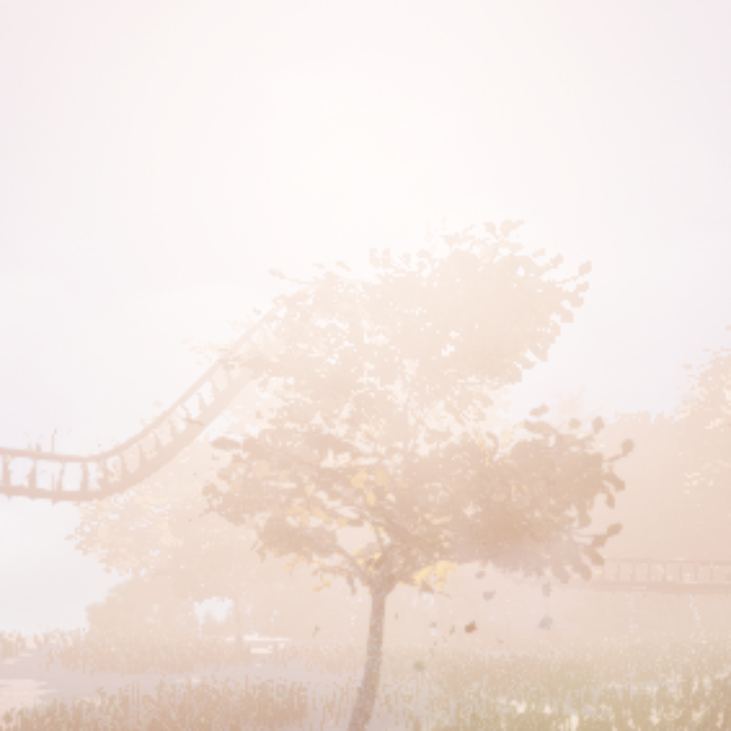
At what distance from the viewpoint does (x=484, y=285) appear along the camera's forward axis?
23.4 meters

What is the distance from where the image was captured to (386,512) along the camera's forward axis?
21561mm

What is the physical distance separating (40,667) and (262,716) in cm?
1989

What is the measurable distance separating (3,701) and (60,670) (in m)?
9.49

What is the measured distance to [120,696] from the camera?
112ft

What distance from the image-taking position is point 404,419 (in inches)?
930

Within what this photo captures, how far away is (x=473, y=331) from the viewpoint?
23039 millimetres

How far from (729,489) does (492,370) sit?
1804 inches

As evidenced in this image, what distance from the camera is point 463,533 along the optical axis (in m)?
21.3

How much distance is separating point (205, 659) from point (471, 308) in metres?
31.0

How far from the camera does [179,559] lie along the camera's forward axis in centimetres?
5470

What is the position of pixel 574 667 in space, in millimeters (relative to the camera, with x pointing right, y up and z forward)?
(10452, -15031, 38194)

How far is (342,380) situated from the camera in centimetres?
2300

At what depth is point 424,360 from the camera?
22832 millimetres

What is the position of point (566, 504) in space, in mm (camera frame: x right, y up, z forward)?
(5354, -3697, 20790)

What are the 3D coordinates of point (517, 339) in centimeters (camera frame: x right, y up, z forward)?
(448, 62, 2344)
